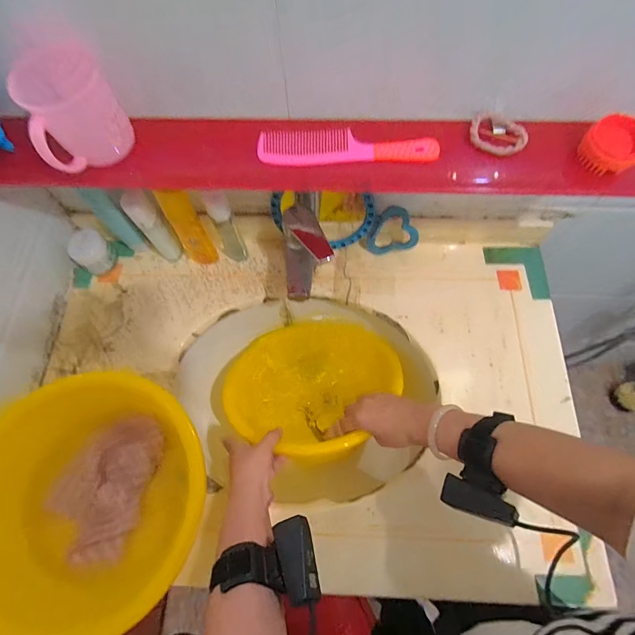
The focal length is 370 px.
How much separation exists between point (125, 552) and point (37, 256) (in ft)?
1.467

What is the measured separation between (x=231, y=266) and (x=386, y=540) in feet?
1.554

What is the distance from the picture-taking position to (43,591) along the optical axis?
16.42 inches

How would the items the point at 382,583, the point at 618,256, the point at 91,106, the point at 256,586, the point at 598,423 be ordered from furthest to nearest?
the point at 598,423 > the point at 618,256 > the point at 382,583 > the point at 91,106 > the point at 256,586

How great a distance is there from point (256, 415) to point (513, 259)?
1.688ft

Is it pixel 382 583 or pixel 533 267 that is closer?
pixel 382 583

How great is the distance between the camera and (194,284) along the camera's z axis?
624 mm

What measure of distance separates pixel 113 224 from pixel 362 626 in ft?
3.522

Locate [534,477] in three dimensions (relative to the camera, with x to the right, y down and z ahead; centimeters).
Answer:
(19.3, 14.2, 32.9)

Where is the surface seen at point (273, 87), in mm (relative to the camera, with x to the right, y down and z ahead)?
(-51, -262, 421)

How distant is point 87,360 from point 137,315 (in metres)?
0.100

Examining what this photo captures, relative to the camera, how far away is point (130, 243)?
635 millimetres

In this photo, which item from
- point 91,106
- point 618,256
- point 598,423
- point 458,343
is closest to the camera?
point 91,106

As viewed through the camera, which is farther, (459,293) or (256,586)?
(459,293)

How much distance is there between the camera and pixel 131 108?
1.406ft

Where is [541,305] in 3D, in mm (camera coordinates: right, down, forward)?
(359, -19, 593)

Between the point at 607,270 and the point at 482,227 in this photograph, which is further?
the point at 607,270

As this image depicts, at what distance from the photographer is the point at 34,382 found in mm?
562

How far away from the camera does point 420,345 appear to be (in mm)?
577

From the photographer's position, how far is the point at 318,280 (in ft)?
2.051

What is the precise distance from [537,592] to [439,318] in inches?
14.55

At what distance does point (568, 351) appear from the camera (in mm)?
1112

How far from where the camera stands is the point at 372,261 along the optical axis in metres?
0.632
